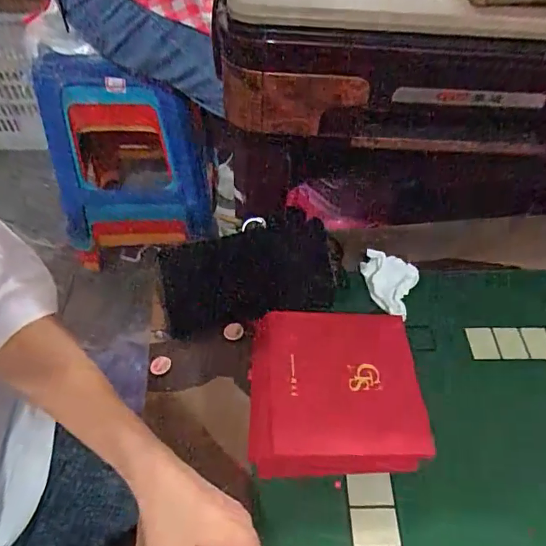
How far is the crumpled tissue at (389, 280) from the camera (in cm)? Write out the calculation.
Opposite edges: (360, 264), (417, 284)
Actual size: about 7.0 cm
Size in the image = sqrt((417 - 360)^2 + (284 - 264)^2) = 60 px
Focal length: about 450 px
Distance from the camera = focal length * actual size / size in the image = 450 * 7.0 / 60 = 52.5 cm
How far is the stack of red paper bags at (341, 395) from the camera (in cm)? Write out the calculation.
Opposite edges: (250, 410), (427, 410)
Actual size: about 16.8 cm
Size in the image = 427 - 250 = 177 px
Distance from the camera = focal length * actual size / size in the image = 450 * 16.8 / 177 = 42.7 cm
